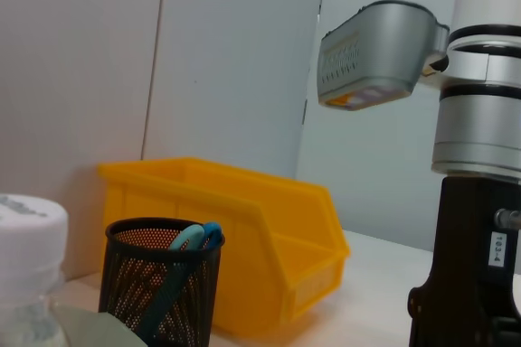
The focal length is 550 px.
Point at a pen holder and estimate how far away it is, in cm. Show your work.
Pixel: (161, 286)
Edge pixels: (102, 277), (215, 287)
Span in the image = sqrt((215 - 102)^2 + (287 - 277)^2) = 113 px
Real span: about 7.6 cm
Depth = focal length * real span / span in the image = 550 * 7.6 / 113 = 37.0 cm
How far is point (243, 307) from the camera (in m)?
0.467
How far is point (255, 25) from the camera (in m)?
0.776
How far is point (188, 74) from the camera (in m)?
0.661
